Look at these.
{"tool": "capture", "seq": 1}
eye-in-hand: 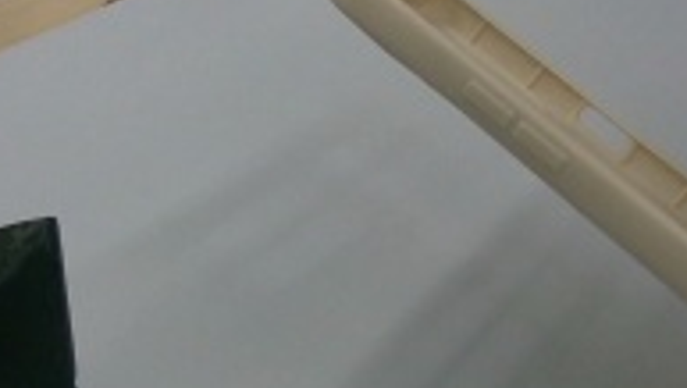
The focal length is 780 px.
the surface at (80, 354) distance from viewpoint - 270 millimeters.
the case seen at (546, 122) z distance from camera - 168 millimeters.
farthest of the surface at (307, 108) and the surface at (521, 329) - The surface at (307, 108).
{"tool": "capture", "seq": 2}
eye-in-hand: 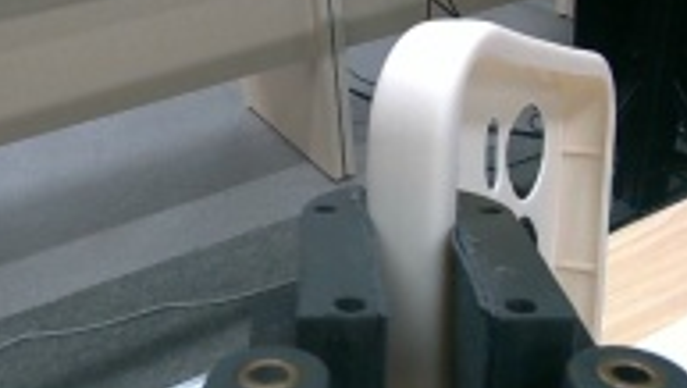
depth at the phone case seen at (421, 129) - 96 millimeters.
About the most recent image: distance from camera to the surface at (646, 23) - 1430 millimeters.
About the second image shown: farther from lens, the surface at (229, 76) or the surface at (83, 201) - The surface at (83, 201).
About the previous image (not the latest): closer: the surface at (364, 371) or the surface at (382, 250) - The surface at (364, 371).
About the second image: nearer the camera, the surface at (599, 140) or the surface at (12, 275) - The surface at (599, 140).
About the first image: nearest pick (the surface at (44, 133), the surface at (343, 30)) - The surface at (44, 133).
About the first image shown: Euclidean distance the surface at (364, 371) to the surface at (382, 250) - 59 millimeters.
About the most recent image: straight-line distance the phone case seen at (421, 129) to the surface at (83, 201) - 2006 millimeters.
